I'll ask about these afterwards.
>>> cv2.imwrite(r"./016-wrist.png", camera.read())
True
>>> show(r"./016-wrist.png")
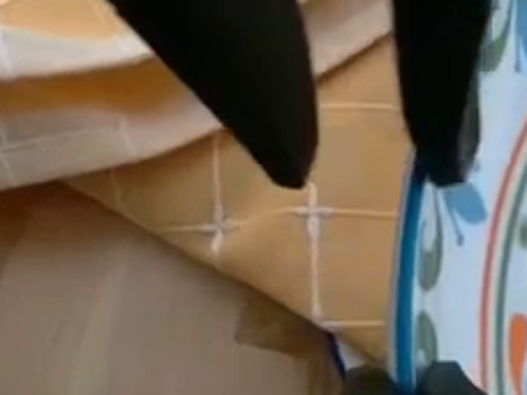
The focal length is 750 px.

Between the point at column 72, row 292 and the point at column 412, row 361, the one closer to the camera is the point at column 412, row 361.
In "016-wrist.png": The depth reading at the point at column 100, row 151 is 8.6 inches.
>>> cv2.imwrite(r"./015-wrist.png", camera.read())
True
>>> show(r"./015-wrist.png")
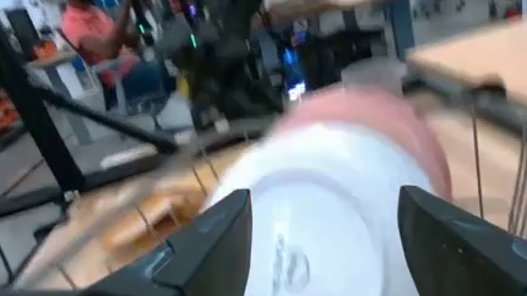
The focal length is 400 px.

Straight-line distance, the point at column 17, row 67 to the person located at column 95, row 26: 84.3 inches.
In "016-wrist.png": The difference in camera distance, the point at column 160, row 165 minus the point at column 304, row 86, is 4.6 inches.
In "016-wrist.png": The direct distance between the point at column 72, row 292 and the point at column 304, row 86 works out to 5.9 inches.
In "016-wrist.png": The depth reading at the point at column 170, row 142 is 8.6 inches.
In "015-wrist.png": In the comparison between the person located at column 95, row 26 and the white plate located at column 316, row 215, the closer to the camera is the white plate.
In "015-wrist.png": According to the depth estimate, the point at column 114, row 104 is 111.0 inches from the camera.
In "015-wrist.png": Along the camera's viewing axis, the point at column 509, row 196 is 16.3 inches out.
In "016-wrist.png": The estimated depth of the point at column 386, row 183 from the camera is 8.4 inches.
